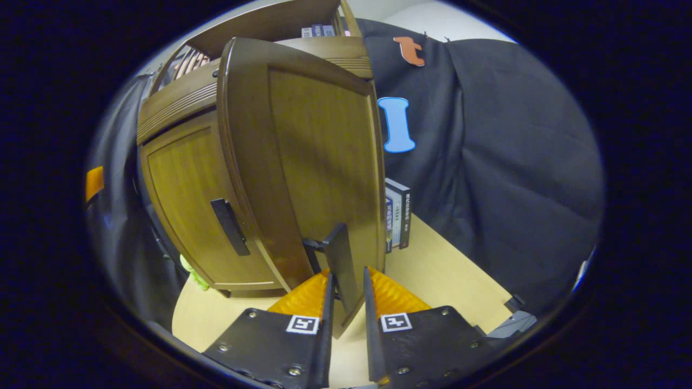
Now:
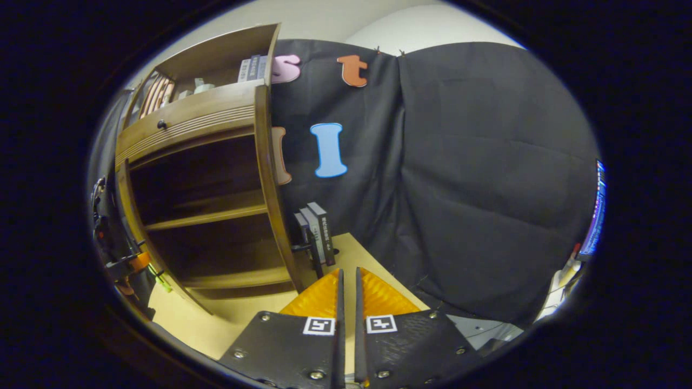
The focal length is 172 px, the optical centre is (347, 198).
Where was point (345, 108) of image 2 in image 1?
[408, 85]
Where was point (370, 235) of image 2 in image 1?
[431, 216]
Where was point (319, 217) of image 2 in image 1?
[403, 193]
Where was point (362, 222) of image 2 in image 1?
[426, 202]
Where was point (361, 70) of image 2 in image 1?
[417, 51]
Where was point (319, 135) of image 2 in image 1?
[387, 108]
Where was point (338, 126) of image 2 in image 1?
[405, 102]
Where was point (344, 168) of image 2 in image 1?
[412, 144]
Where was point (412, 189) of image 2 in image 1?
[473, 171]
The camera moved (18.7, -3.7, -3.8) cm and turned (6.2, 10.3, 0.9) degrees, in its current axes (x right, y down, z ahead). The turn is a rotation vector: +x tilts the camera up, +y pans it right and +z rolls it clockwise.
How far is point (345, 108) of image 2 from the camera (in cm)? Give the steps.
Same point in image 1: (408, 85)
Lens distortion: too large to triangulate
Estimated depth ~ 81.1 cm
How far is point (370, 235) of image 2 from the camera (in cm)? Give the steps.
Same point in image 1: (431, 216)
Lens distortion: too large to triangulate
Estimated depth ~ 108.2 cm
